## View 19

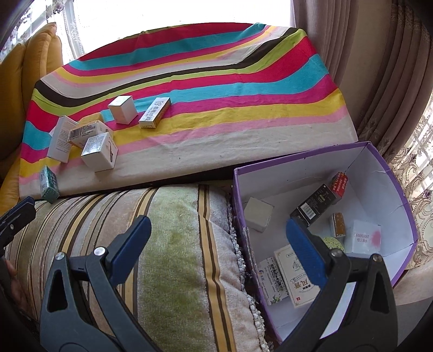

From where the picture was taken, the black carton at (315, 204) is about 24 cm away.
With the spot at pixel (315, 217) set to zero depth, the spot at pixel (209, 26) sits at 25 cm.
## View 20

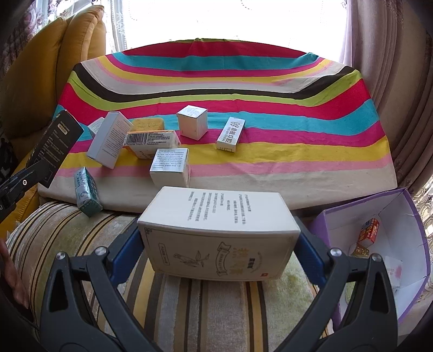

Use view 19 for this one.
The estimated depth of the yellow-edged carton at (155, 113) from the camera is 26 cm.
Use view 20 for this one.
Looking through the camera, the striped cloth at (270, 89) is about 47 cm away.
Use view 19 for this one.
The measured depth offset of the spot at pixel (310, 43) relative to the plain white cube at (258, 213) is 5 cm.
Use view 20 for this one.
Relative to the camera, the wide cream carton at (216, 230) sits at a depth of 8 cm.
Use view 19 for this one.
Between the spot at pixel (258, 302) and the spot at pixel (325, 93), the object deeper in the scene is the spot at pixel (325, 93).
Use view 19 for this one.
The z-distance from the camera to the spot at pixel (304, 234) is 8 cm.
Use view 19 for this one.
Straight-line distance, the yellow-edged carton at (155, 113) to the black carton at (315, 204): 31 cm.
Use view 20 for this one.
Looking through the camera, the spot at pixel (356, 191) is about 20 cm away.
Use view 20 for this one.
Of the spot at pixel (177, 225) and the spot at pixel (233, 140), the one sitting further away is the spot at pixel (233, 140).
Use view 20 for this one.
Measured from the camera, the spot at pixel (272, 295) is 9 cm away.
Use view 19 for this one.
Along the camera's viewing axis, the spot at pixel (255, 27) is 47 cm out.
